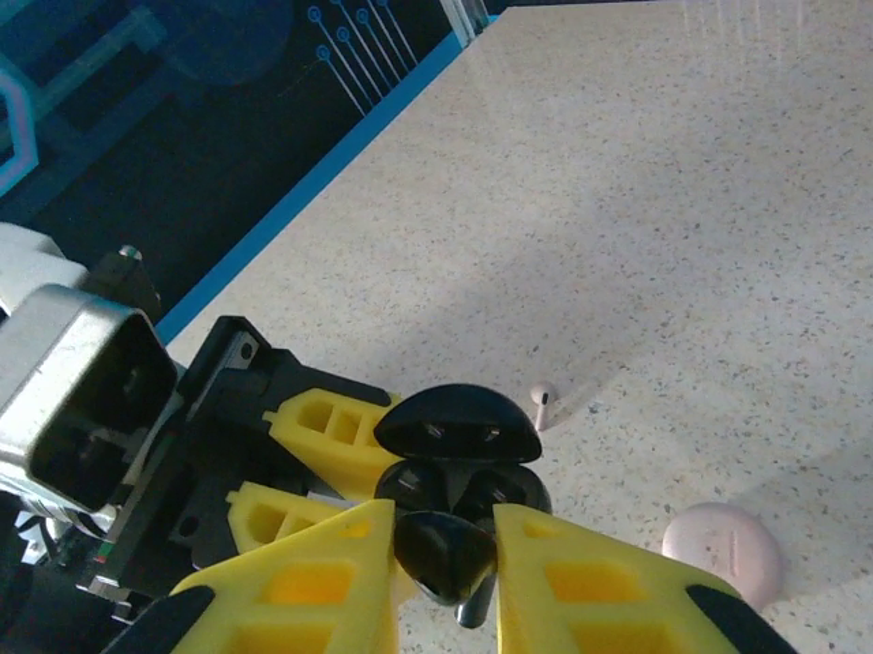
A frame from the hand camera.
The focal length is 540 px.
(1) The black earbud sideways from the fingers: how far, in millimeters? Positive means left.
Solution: 1
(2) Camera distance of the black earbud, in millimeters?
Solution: 85
